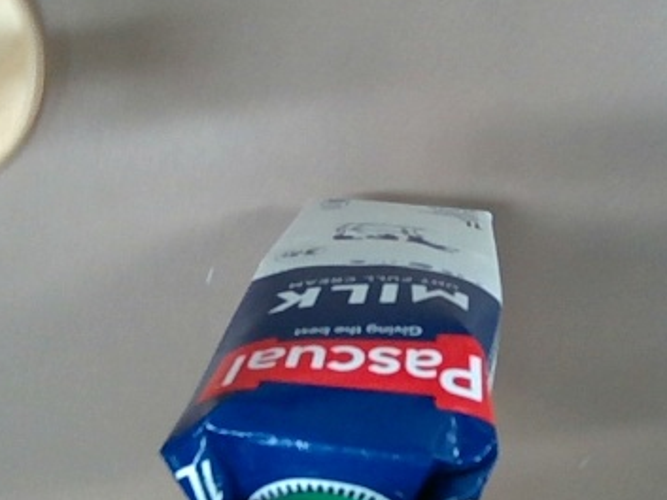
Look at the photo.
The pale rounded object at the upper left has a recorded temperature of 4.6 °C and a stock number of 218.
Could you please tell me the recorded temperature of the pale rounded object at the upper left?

Its recorded temperature is 4.6 °C.

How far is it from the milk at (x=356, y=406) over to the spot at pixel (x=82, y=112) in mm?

276 millimeters

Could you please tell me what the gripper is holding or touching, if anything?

Nothing that can be seen; no gripper is visible.

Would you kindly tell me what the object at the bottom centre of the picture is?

It is a blue and white carton of Pascual milk.

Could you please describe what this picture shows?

The picture shows a blue and white Pascual milk carton, seen upside down against a plain greyish-brown surface, with part of a pale, rounded object at the upper left.

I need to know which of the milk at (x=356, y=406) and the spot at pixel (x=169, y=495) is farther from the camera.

the spot at pixel (x=169, y=495)

